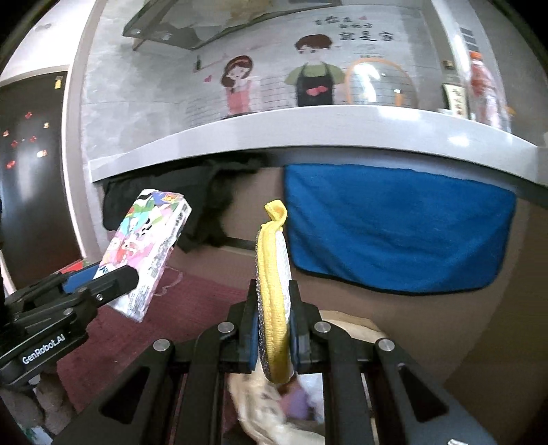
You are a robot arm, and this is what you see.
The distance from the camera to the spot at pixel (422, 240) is 22.8 cm.
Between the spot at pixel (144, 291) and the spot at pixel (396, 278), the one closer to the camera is the spot at pixel (144, 291).
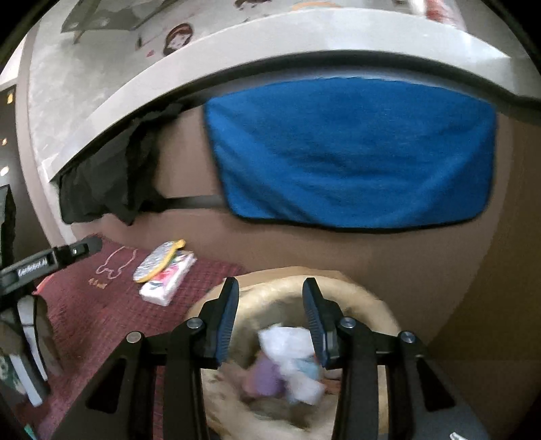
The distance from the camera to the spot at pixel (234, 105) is 20.4 cm.
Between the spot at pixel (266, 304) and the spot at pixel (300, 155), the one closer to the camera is the spot at pixel (300, 155).
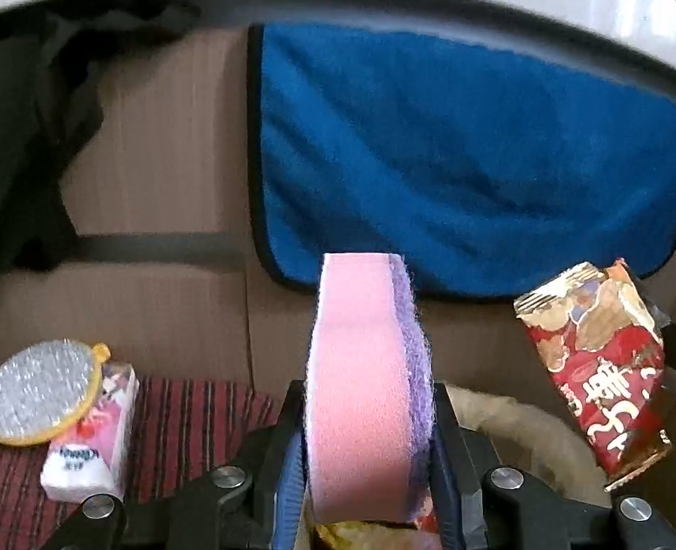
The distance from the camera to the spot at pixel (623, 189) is 27.4 cm.
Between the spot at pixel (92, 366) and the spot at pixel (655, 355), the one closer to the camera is the spot at pixel (655, 355).
